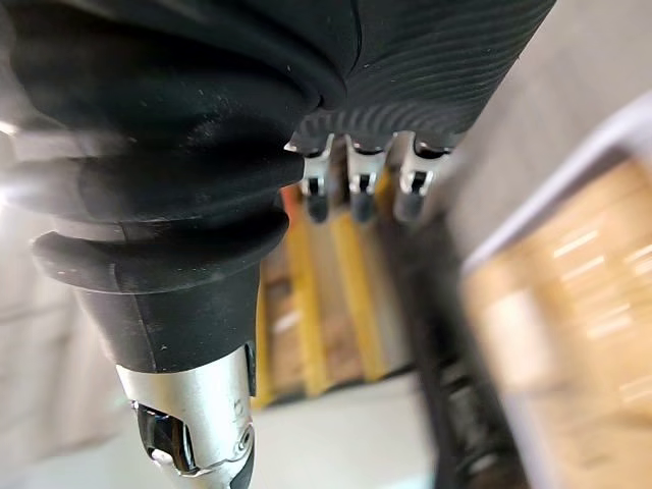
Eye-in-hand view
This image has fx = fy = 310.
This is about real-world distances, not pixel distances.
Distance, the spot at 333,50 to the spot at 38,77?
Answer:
5 centimetres
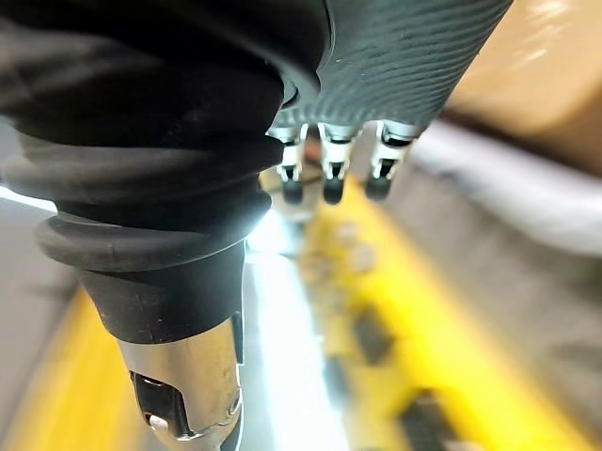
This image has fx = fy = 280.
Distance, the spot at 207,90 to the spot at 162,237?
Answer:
3 centimetres
